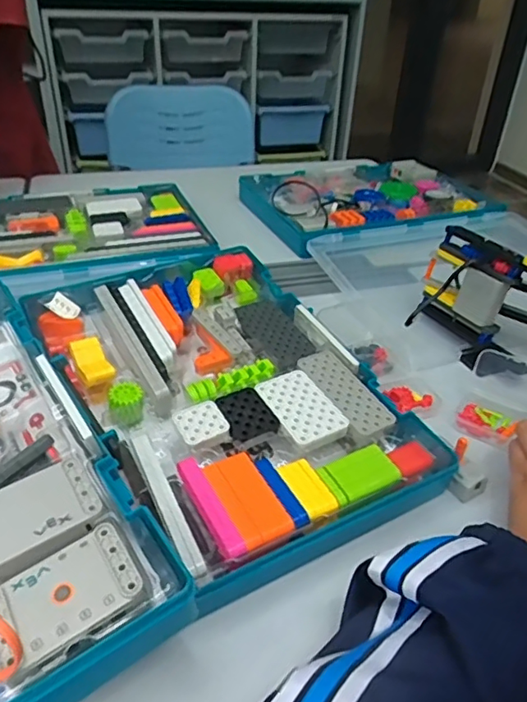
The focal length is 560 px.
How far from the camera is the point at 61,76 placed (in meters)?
1.838

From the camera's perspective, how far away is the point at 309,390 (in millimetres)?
480

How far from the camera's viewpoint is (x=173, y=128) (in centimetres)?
150.8

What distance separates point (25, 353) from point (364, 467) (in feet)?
0.914

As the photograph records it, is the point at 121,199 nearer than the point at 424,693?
No

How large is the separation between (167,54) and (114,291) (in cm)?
168.3

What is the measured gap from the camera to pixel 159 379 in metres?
0.476

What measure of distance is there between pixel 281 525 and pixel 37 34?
73.12 inches

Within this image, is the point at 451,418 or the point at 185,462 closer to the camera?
the point at 185,462

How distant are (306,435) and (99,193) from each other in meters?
0.588

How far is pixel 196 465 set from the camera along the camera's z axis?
1.344 feet

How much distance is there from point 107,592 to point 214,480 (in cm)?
12.3

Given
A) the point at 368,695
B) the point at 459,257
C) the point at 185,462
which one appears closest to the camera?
the point at 368,695

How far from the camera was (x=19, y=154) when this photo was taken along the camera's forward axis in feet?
3.298

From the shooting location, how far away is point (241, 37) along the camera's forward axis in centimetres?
193.2

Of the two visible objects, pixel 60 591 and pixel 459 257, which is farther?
pixel 459 257

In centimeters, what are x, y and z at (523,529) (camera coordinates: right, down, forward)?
(18.4, 12.6, 39.6)

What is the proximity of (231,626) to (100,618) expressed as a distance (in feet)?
0.346

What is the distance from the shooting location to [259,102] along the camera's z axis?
2.077 m

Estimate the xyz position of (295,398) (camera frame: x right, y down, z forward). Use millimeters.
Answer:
(27, 40, 470)

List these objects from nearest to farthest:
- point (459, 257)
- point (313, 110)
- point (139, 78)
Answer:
point (459, 257) < point (139, 78) < point (313, 110)

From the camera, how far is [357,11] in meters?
1.947

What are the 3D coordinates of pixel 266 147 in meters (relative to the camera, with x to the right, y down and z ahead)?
(0.011, -0.797, 2.183)
